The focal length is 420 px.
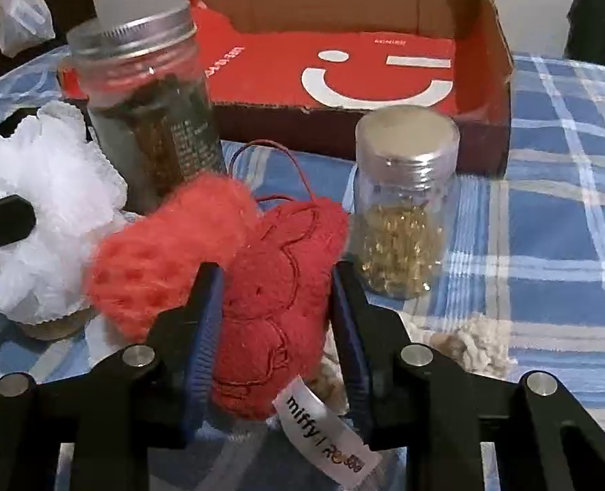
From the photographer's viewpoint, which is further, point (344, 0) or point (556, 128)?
point (344, 0)

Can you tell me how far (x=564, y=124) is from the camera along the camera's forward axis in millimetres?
279

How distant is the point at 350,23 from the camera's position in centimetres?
44.1

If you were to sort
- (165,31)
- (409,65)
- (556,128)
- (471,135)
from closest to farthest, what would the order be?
(165,31) → (471,135) → (556,128) → (409,65)

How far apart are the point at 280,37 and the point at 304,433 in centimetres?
46.5

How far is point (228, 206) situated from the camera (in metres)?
0.155

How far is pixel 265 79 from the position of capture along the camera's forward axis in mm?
370

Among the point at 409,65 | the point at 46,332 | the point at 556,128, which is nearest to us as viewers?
the point at 46,332

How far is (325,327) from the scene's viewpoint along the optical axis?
0.117 metres

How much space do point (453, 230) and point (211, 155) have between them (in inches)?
5.16

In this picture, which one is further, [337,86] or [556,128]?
[337,86]

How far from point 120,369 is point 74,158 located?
0.121 metres

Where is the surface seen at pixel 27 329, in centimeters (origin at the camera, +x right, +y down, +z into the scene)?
(-13.9, 5.0, 18.2)

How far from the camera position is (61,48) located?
0.593m

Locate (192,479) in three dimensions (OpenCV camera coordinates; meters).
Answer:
(-0.039, 0.091, 0.139)

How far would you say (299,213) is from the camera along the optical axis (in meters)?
0.133

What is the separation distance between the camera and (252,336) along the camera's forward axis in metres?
0.112

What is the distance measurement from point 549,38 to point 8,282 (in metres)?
1.422

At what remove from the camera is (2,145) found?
14.8 centimetres

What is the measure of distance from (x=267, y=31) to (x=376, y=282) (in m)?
0.411

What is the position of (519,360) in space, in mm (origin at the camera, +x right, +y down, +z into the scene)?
(91, 52, 158)

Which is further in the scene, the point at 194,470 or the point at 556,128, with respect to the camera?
the point at 556,128
